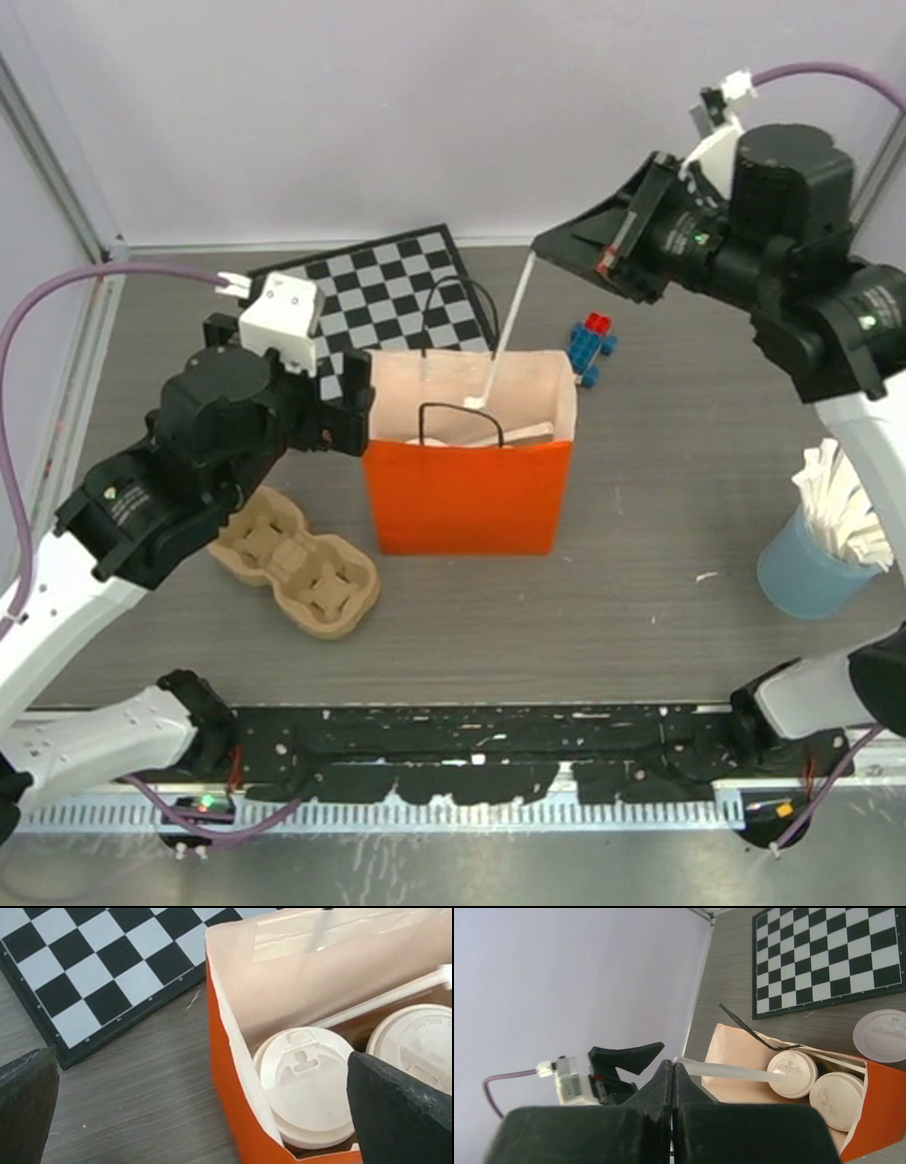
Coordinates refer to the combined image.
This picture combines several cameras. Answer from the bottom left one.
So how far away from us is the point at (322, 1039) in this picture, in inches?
14.2 inches
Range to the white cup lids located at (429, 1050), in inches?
14.1 inches
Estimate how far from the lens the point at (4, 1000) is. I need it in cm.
48.8 centimetres
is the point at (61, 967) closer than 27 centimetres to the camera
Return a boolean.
false
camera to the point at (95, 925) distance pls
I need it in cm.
49.4 centimetres
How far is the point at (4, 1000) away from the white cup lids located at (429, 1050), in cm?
39.4 centimetres
